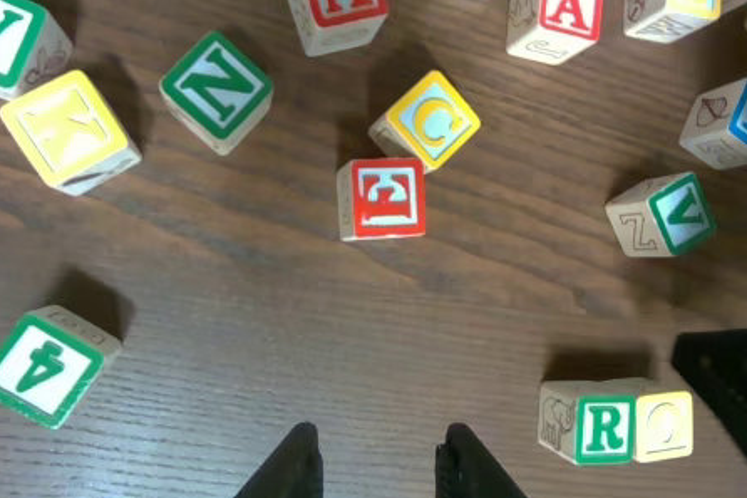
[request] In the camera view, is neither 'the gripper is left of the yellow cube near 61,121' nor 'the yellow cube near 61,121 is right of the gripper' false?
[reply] no
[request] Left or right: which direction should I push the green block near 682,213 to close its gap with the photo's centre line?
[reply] left
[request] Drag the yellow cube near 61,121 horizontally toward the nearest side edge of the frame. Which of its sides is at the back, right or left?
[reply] right
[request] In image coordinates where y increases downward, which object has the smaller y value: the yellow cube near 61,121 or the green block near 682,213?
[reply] the yellow cube
